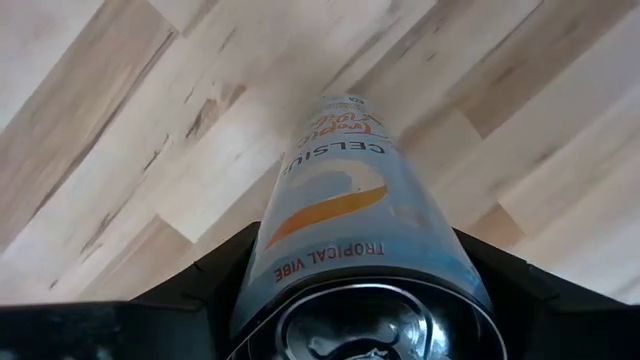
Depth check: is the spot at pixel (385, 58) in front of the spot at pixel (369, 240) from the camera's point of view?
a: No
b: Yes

a

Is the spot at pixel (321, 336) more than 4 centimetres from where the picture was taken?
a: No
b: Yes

b

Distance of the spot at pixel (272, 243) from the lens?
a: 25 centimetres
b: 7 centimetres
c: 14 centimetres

b

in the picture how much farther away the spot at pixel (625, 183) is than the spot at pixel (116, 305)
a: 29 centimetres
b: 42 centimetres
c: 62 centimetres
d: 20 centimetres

d

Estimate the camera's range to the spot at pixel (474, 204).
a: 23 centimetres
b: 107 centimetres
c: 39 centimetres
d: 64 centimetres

a

